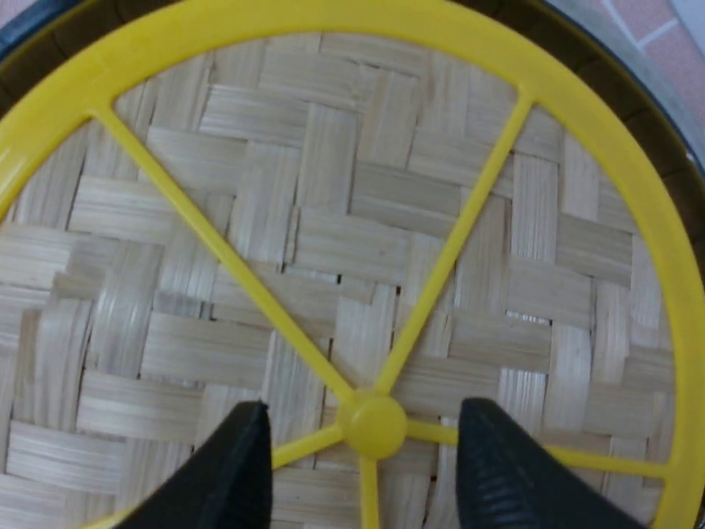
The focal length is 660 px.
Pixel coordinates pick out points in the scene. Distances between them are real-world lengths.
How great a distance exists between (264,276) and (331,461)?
0.044 metres

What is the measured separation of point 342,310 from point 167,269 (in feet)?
0.132

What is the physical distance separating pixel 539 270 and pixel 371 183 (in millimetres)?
45

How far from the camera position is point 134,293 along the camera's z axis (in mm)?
143

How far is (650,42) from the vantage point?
0.864 ft

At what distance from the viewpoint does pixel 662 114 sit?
0.604 feet

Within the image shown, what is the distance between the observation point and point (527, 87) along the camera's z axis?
0.553ft

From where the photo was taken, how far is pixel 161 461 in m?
0.142

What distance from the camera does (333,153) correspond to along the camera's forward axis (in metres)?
0.156

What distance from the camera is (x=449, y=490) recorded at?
155mm

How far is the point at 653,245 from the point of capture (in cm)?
17.0

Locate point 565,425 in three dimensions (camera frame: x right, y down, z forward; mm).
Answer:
(50, 38, 157)

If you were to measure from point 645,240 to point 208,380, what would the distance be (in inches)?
4.42

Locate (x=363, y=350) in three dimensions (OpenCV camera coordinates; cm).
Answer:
(0.2, 2.0, 15.2)

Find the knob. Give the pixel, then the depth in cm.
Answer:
(374, 425), 14.3 cm
